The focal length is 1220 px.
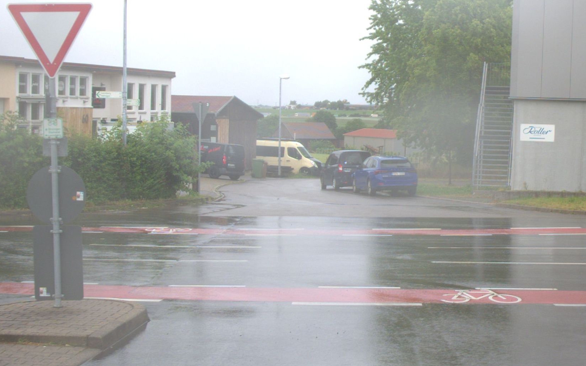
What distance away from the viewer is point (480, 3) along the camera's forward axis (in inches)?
2811

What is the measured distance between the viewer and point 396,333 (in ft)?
38.7

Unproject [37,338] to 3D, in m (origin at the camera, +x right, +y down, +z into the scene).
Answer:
(-2.17, 1.32, 10.43)

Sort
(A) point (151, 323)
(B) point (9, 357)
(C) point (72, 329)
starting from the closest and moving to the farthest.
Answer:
(B) point (9, 357), (C) point (72, 329), (A) point (151, 323)

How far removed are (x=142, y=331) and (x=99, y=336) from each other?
1.25m

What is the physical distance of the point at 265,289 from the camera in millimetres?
15779

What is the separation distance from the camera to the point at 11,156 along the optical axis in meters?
32.2

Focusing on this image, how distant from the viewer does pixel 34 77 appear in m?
54.4

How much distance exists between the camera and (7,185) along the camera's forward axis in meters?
32.0

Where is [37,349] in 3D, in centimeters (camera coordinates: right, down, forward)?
(-214, 138, 1026)

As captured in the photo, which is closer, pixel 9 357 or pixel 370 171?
pixel 9 357

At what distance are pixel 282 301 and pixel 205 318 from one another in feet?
8.61

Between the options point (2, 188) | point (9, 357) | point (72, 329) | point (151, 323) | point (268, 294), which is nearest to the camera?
point (9, 357)

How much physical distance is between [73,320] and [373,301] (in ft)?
14.5

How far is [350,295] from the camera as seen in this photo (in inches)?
607

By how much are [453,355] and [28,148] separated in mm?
23776

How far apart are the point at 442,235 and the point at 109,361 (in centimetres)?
1575

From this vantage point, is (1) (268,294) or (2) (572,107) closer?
(1) (268,294)

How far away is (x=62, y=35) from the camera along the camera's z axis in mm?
12036

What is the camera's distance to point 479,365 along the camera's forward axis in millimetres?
9972

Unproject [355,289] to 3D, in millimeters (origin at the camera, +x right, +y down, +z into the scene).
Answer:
(813, 1378, 15931)

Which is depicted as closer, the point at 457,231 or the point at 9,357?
the point at 9,357

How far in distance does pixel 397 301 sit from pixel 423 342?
3874 millimetres
